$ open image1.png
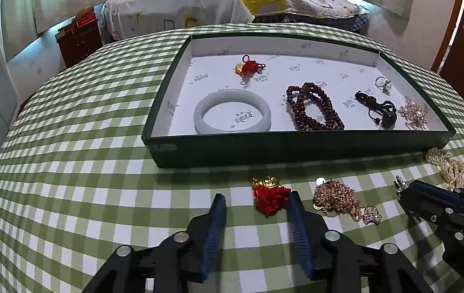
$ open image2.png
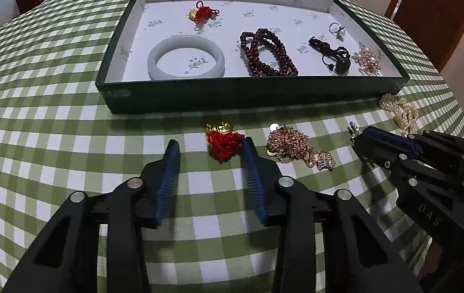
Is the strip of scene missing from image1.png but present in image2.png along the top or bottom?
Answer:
bottom
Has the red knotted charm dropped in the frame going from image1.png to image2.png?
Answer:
no
